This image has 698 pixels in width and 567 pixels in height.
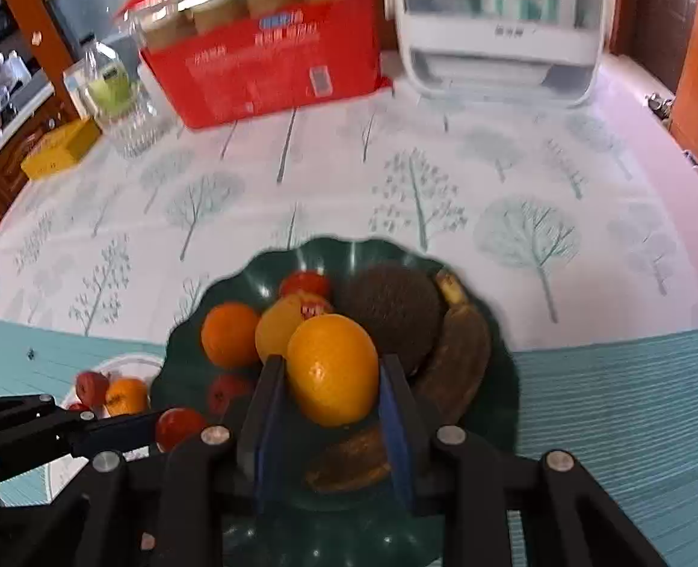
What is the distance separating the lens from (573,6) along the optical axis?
10.30 inches

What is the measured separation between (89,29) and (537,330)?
0.869 metres

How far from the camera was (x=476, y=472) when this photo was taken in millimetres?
68

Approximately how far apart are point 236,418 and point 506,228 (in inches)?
10.64

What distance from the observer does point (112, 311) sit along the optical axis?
12.07 inches

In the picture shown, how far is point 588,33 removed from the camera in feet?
0.897

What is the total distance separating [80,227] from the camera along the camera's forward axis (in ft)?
1.298

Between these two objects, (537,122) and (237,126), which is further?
(237,126)

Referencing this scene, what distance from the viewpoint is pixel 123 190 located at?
1.370ft

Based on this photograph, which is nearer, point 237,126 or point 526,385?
point 526,385

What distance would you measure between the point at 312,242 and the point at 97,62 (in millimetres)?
563

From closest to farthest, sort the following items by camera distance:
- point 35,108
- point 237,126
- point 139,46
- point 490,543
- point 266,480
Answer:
point 490,543 < point 266,480 < point 139,46 < point 237,126 < point 35,108

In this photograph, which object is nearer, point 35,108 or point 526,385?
point 526,385

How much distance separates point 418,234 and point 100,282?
1.080ft

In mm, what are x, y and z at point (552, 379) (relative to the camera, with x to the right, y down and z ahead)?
(138, 66, 217)

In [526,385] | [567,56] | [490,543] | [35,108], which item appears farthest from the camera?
[35,108]

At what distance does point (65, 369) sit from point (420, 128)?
1.499 ft

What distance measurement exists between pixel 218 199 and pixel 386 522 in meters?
0.335

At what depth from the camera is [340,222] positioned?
1.052ft

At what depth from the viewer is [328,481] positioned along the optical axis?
0.585 ft

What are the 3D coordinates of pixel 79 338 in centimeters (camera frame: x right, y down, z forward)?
(-27.1, 5.9, 29.5)

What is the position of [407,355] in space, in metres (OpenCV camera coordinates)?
(0.032, 0.039, 0.198)

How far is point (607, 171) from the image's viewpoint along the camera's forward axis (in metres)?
0.305
